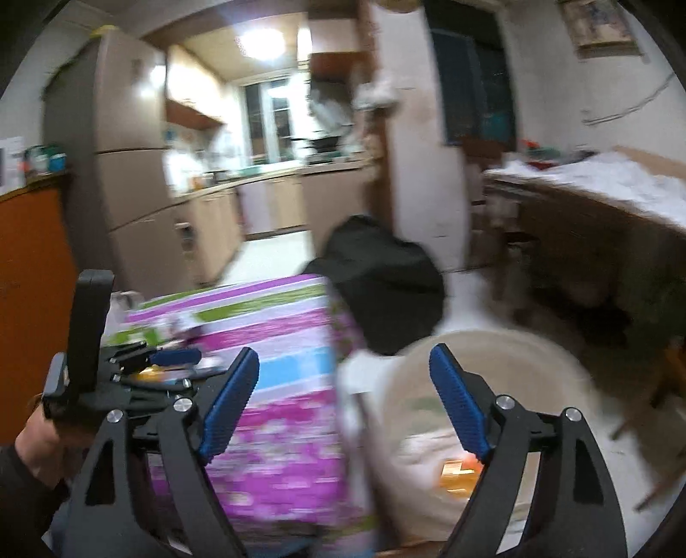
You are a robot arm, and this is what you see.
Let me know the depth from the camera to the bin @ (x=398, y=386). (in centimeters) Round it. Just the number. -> 31
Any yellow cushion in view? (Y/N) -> N.
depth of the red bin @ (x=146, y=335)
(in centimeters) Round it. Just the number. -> Not in this picture.
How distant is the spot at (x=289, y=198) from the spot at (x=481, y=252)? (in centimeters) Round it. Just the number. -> 231
